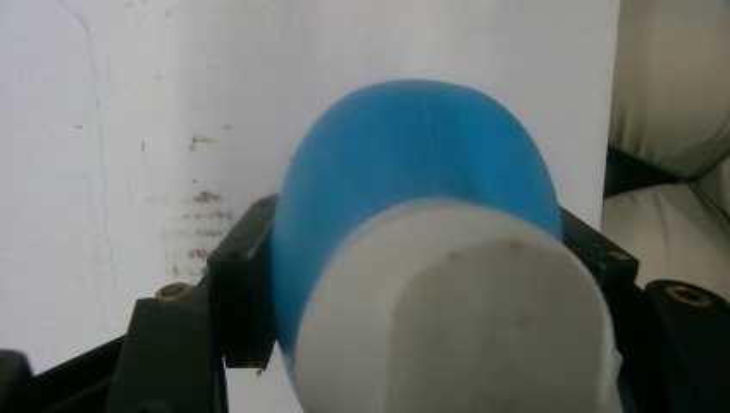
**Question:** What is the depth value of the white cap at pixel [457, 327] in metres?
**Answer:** Somewhere near 0.056 metres.

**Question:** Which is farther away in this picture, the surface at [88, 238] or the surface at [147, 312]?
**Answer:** The surface at [88, 238] is farther.

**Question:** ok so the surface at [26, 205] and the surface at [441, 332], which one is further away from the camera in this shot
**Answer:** It would be the surface at [26, 205].

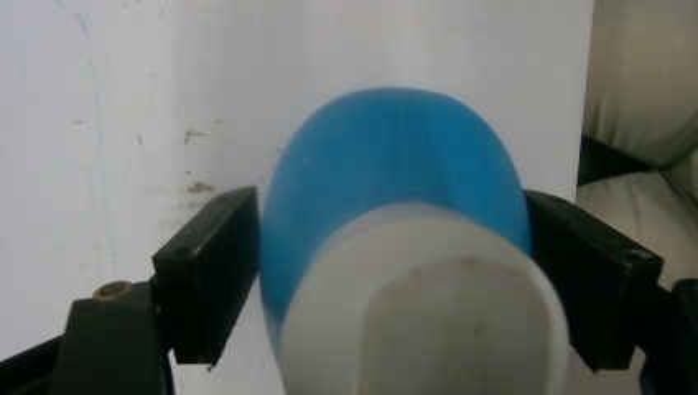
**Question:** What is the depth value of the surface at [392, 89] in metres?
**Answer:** Somewhere near 0.210 metres.

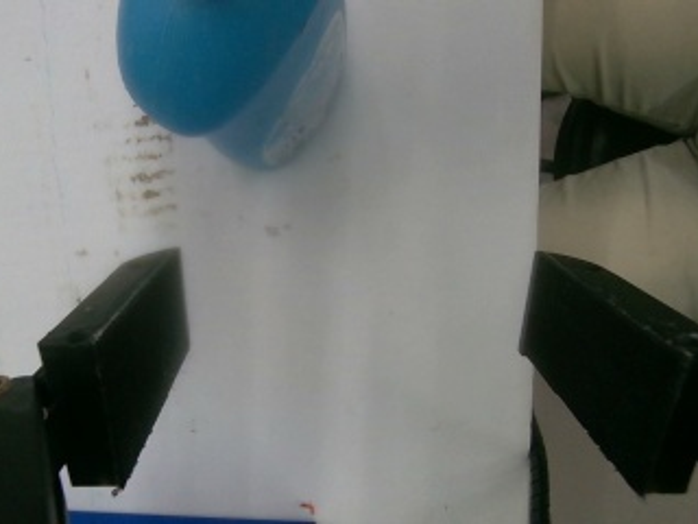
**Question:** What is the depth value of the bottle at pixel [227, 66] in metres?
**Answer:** Somewhere near 0.128 metres.

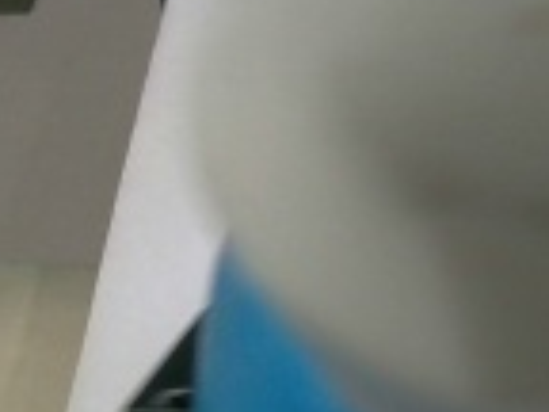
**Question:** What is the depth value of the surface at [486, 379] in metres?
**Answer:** Somewhere near 0.059 metres.

